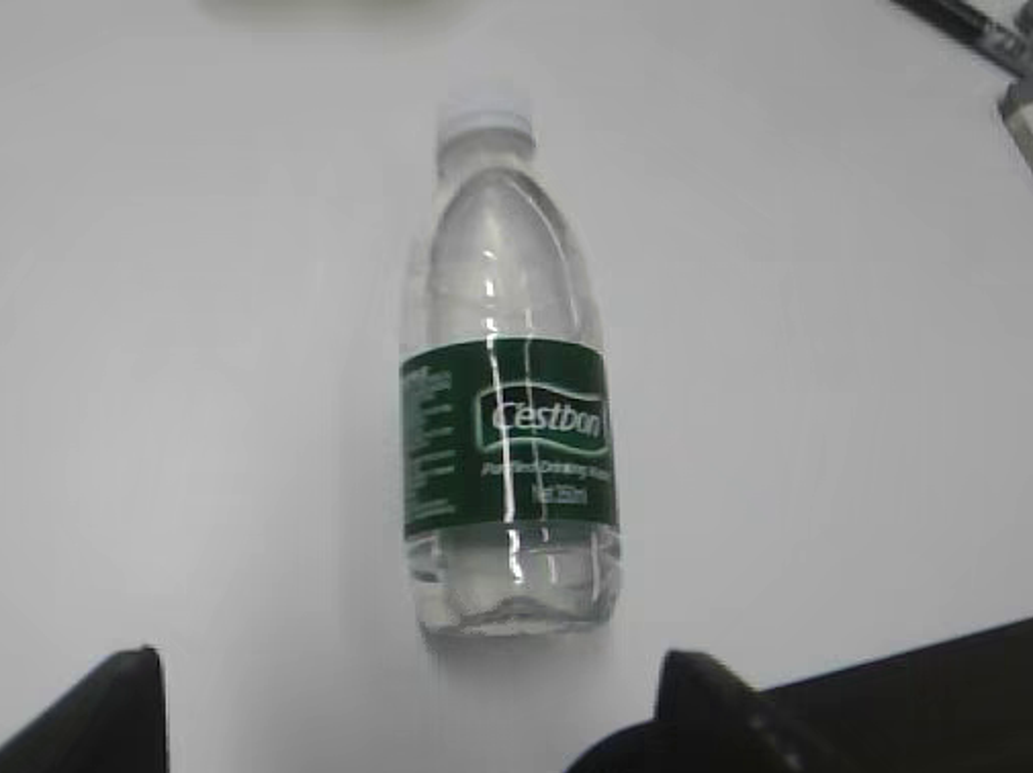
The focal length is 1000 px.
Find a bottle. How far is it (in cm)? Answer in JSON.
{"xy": [512, 512], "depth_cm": 26.5}
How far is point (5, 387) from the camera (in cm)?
31.9
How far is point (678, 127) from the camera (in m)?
0.363
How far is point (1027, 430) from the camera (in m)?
0.340
